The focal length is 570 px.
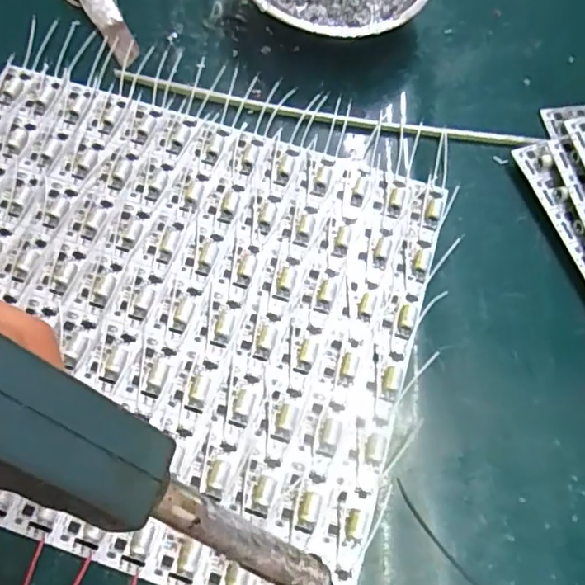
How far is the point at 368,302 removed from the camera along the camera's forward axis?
30.3 centimetres

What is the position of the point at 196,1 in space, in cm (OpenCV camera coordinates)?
(-6.8, -20.7, 39.4)

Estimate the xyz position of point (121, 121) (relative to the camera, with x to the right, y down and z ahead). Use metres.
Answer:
(-0.105, -0.105, 0.342)

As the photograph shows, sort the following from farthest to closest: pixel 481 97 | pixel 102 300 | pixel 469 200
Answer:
1. pixel 481 97
2. pixel 469 200
3. pixel 102 300

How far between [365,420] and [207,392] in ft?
0.260

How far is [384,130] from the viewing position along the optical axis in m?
0.353

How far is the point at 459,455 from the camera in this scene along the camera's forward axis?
11.18 inches

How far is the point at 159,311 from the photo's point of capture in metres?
0.297

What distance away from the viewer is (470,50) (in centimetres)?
38.9

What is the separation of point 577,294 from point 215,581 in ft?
0.777

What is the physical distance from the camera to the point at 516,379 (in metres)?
0.299

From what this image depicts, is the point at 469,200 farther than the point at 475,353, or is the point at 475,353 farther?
the point at 469,200

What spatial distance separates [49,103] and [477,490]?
0.325 metres

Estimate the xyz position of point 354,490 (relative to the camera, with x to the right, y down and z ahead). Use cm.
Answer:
(2.9, 9.3, 27.2)

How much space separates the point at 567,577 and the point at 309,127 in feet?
0.896

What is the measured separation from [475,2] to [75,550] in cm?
42.5

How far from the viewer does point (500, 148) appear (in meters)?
0.354

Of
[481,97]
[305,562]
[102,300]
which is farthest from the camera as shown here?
[481,97]

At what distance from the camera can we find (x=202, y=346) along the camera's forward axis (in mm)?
294

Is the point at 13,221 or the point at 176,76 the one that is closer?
the point at 13,221

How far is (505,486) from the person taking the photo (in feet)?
0.914

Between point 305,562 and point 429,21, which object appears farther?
point 429,21

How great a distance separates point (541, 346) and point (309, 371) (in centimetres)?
12.4
